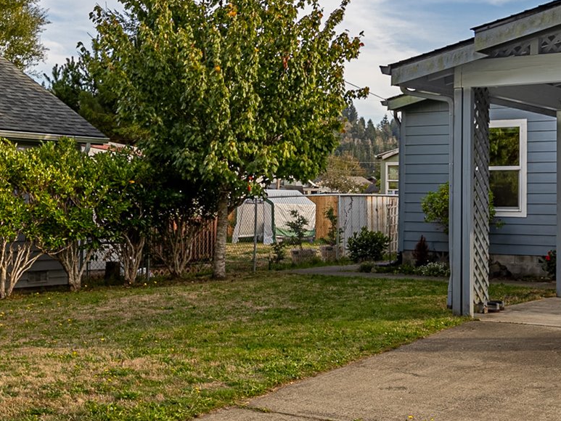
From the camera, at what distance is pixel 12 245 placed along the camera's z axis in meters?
12.4

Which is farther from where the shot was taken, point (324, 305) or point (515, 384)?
point (324, 305)

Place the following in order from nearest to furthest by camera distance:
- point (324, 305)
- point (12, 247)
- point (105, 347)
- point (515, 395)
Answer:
point (515, 395), point (105, 347), point (324, 305), point (12, 247)

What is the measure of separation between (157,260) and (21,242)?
7.36ft

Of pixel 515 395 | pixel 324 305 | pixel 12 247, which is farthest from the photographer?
pixel 12 247

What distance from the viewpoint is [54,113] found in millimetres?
14387

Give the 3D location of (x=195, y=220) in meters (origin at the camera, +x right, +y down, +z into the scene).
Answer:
(-1.36, 0.15, 14.17)

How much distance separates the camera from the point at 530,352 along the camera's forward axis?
7032 mm

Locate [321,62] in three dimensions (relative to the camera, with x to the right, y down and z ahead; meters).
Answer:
(0.67, -2.35, 13.45)

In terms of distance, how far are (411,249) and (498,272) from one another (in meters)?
1.64

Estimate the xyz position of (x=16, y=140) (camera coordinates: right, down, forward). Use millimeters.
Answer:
(-3883, -1056, 13169)

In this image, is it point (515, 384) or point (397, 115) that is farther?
point (397, 115)

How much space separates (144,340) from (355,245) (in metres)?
8.48

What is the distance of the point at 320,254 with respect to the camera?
17870 mm

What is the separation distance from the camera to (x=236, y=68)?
41.2 ft

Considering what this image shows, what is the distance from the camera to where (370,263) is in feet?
50.0

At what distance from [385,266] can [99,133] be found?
5.27 m

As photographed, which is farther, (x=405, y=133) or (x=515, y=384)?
(x=405, y=133)

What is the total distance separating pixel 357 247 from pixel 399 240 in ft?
4.04

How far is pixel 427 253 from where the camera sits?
14.4 m

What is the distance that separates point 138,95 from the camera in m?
13.1

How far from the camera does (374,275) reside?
13.9 meters

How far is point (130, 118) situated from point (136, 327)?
5827mm
